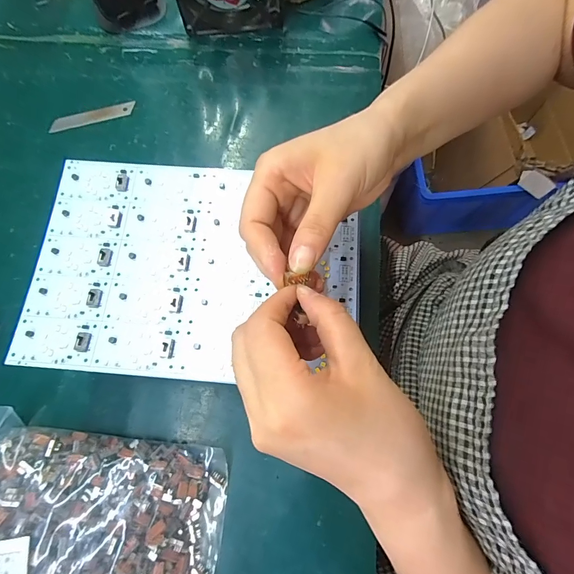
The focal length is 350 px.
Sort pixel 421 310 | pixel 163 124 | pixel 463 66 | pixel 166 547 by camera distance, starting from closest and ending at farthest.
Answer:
pixel 463 66 < pixel 166 547 < pixel 421 310 < pixel 163 124

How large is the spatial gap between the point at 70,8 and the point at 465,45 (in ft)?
1.645

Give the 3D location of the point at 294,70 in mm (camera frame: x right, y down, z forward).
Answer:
(9, -261, 426)

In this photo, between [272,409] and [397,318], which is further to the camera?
[397,318]

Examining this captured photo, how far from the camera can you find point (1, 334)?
1.108ft

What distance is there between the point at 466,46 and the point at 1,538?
46.5 centimetres

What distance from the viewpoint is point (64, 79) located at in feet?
1.416

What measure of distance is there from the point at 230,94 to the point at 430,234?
32.25 inches

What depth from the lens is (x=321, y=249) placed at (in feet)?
0.629

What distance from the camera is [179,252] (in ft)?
0.881

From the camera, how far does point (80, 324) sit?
25.3 centimetres

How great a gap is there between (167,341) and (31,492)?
0.155m

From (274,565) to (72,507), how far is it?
0.522ft

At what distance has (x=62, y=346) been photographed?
9.77 inches

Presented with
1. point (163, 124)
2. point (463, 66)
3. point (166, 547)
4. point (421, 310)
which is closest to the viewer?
point (463, 66)

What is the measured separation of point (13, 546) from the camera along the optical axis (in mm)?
244

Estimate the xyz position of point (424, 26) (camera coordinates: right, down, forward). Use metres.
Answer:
(0.257, -0.487, 0.661)

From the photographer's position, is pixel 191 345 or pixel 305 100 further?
pixel 305 100

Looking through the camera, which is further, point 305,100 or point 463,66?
point 305,100

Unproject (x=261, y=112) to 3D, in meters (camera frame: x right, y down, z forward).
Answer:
(-0.030, -0.202, 0.410)

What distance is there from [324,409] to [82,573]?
247 millimetres

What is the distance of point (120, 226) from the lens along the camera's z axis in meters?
0.276

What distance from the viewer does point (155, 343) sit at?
0.810ft
